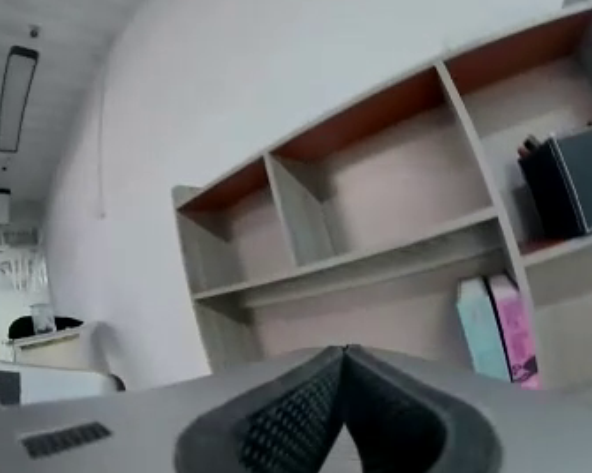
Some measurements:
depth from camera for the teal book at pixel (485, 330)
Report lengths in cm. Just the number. 23.4
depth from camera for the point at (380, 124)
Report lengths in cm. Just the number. 43.2
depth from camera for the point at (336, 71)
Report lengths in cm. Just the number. 51.0
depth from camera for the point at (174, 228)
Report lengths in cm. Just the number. 88.7
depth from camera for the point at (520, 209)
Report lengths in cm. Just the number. 33.2
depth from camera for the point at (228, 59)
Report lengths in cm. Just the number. 71.5
